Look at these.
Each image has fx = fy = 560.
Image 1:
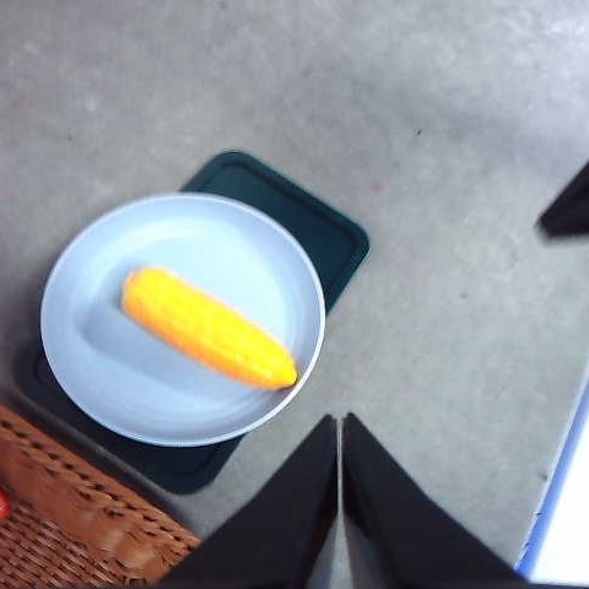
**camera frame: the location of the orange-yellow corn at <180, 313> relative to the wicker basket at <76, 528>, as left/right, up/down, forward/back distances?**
5.0 cm to the right / 13.1 cm up / 4.5 cm forward

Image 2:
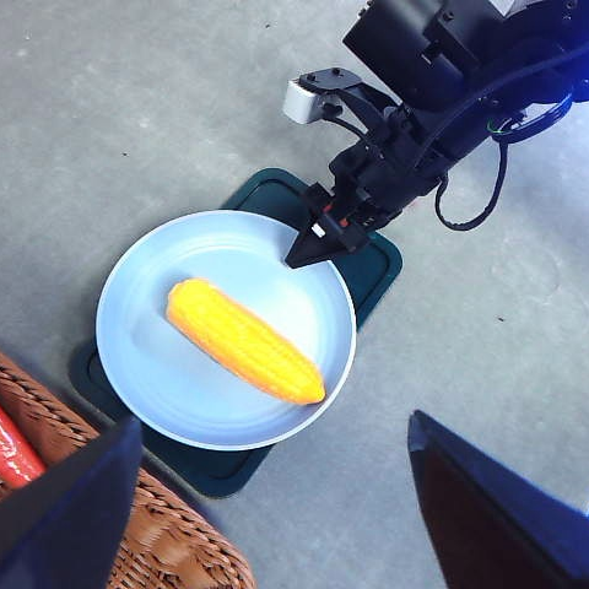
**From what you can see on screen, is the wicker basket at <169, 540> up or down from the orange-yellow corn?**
Down

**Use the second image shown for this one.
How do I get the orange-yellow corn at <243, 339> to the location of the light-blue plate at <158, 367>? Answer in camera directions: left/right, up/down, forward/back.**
6.9 cm to the left / 2.5 cm down / 3.3 cm forward

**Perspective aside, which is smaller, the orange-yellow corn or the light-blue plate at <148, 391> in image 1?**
The orange-yellow corn

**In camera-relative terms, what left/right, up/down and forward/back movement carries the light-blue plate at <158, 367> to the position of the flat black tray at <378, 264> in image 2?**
18.5 cm to the right / 8.5 cm up / 5.9 cm forward

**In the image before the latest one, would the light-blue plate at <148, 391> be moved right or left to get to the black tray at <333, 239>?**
Right

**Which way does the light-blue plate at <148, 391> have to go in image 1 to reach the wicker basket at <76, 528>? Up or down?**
Down

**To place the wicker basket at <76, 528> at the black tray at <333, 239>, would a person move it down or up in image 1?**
Up

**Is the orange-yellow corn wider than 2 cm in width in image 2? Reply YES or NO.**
YES

